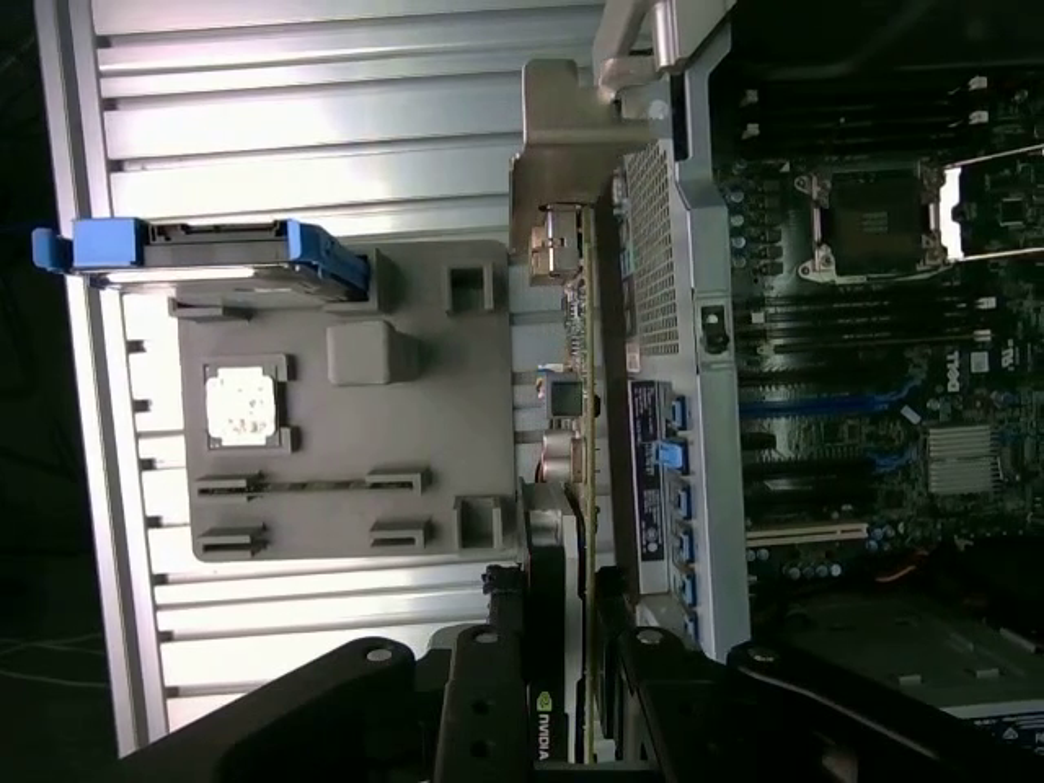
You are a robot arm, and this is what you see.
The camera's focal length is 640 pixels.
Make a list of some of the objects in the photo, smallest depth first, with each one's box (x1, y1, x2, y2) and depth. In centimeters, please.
white square chip: [206, 367, 277, 447], 41.1 cm
computer motherboard: [714, 72, 1044, 592], 41.2 cm
white square chip: [969, 351, 990, 374], 42.0 cm

